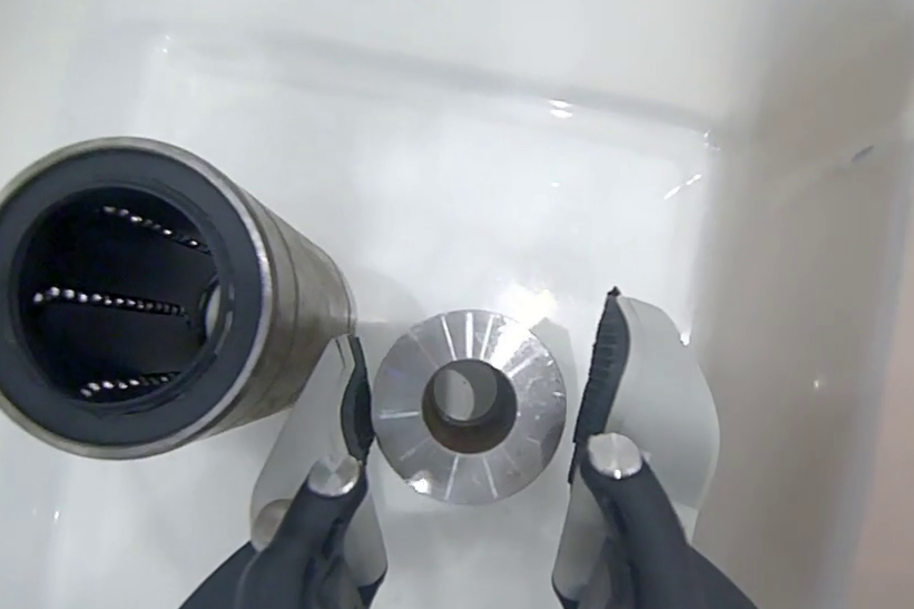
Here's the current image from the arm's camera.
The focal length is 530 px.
Give the depth of the larger steel linear bearing at 133,311 relative to the camera. [cm] Round it. Roughly 11 centimeters.
Quick check: width of the small silver bushing at 516,399? [cm] Round it. Roughly 4 centimeters.
What is the direct line distance between the larger steel linear bearing at 133,311 and the small silver bushing at 516,399? [cm] Round it. Roughly 8 centimeters.
